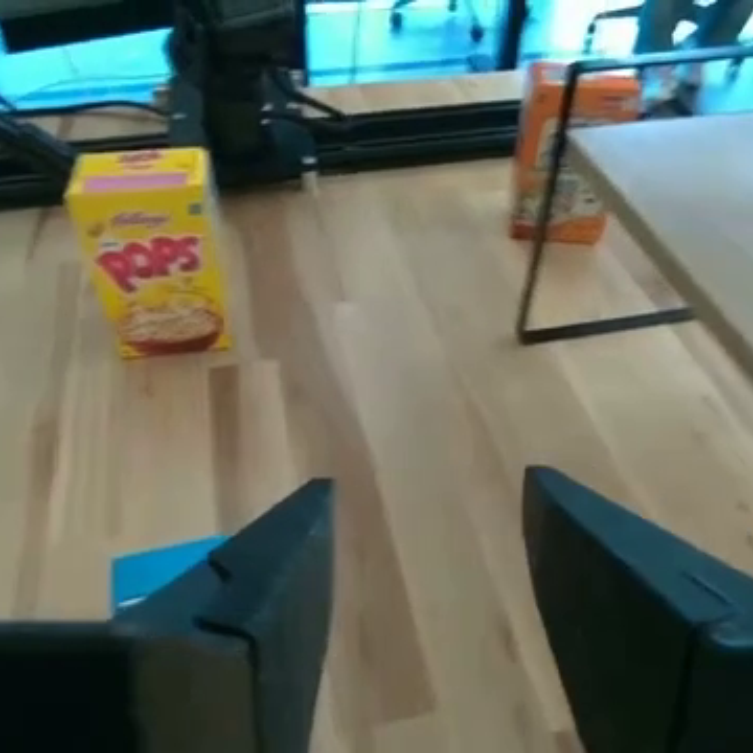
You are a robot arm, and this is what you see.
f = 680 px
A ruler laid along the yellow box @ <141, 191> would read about 5.0 in.
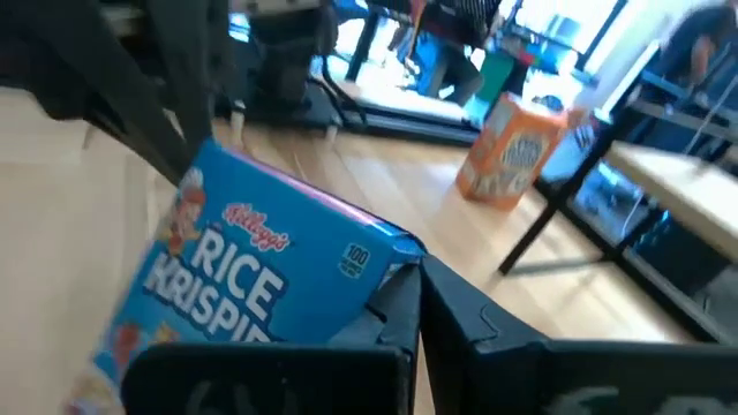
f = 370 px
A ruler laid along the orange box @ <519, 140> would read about 4.9 in.
